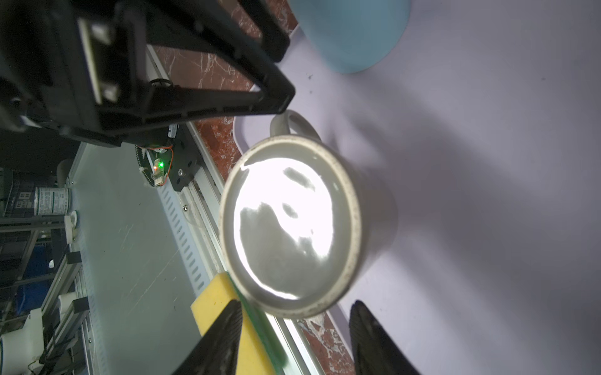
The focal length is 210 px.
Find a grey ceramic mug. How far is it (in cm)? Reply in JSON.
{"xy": [295, 223], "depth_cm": 9.1}
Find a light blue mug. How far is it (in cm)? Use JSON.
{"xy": [353, 30], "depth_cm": 15.3}
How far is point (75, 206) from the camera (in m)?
0.594
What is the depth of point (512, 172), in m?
0.137
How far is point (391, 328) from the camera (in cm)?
16.8
